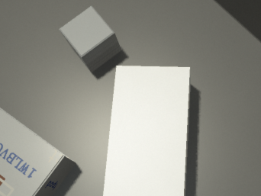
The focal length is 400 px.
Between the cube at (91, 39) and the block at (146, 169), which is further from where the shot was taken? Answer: cube
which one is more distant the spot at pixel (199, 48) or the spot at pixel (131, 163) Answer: spot at pixel (199, 48)
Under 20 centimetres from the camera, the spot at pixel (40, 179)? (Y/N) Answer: N.
